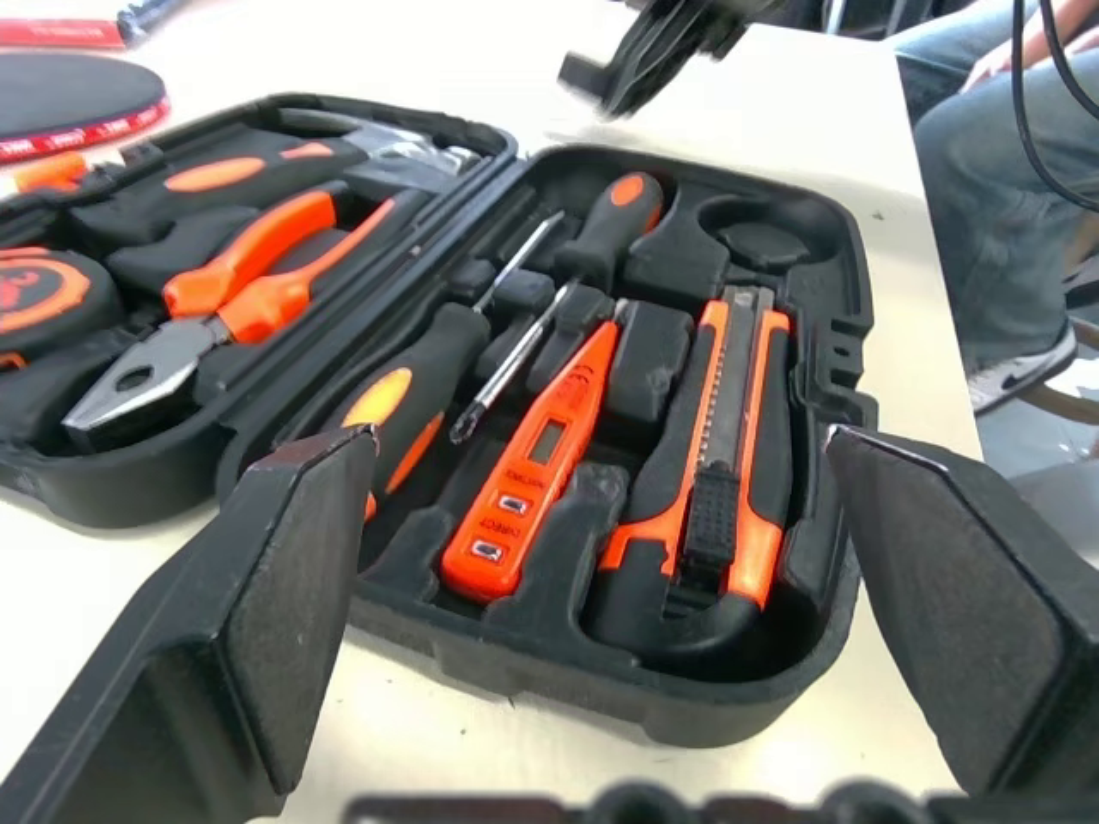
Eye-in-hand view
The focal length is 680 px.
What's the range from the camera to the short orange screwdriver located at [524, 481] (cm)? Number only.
16.6

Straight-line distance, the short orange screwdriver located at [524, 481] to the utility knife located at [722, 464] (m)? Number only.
0.051

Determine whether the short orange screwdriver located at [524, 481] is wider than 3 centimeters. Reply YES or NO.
NO

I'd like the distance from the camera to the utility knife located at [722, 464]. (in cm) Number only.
17.4

